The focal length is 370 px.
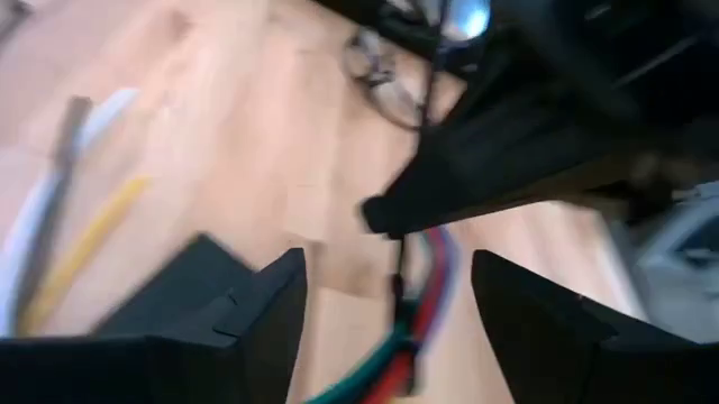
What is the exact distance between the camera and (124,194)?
19.8cm

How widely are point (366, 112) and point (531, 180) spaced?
275 mm

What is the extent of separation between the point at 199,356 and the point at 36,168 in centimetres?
20.5

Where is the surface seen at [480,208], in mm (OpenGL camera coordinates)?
(34, -1, -106)

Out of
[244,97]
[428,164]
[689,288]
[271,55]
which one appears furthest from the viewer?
[689,288]

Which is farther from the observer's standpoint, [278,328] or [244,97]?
[244,97]

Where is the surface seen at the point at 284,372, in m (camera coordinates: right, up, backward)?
(-0.017, -0.038, -0.082)

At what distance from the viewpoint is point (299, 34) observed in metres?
0.371

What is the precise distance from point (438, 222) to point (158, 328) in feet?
0.465

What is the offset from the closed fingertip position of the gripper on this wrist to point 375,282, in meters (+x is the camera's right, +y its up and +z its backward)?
(-0.001, -0.033, -0.137)

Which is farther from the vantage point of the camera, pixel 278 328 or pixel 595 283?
pixel 595 283

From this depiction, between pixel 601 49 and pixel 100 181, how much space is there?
22.8 centimetres

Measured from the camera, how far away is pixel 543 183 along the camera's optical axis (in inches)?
3.70

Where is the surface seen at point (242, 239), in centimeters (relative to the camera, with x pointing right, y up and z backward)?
(-7.2, -2.0, -21.7)

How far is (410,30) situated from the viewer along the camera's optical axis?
0.459 m

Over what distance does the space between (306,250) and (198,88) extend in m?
0.147

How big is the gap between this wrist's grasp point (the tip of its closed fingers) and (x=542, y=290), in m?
0.043

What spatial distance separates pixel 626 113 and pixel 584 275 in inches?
14.23

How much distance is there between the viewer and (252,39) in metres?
0.329

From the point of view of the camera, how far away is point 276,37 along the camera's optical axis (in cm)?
35.0

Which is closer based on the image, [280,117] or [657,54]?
[657,54]

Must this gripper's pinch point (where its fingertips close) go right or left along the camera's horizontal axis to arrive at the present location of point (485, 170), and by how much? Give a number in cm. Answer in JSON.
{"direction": "right", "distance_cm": 2.4}

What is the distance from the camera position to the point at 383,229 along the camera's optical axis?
123 mm

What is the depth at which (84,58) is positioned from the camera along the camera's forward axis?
0.234 m

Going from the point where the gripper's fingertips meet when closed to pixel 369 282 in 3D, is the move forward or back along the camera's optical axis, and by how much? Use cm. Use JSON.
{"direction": "forward", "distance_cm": 13.5}

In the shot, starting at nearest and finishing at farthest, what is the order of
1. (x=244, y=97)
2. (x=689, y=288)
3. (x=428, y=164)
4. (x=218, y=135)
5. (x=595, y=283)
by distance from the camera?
(x=428, y=164) < (x=218, y=135) < (x=244, y=97) < (x=595, y=283) < (x=689, y=288)

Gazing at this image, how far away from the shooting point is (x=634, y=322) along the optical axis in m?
0.064
